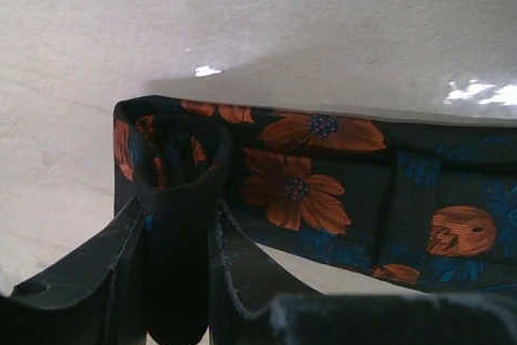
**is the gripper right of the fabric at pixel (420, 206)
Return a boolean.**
false

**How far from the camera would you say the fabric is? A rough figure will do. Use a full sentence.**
Judging by eye, the fabric is 14 cm from the camera.

